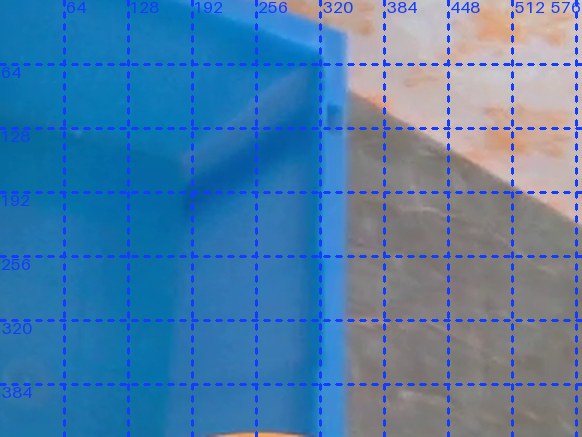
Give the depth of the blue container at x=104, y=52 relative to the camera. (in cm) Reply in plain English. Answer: The camera is 29.7 centimeters from the blue container at x=104, y=52.
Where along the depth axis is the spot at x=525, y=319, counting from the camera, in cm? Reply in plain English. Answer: 48.7 centimeters or so.
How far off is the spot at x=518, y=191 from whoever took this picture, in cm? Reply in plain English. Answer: The camera is 51.7 centimeters from the spot at x=518, y=191.
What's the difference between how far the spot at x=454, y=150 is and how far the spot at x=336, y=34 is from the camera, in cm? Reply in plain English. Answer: 19.2 centimeters more distance.
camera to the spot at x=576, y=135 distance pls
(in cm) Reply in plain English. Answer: Looks like 47.2 centimeters.
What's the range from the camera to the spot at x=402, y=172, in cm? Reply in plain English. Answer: I'd say 46.6 centimeters.
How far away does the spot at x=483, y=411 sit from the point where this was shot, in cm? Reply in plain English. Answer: About 44.9 centimeters.
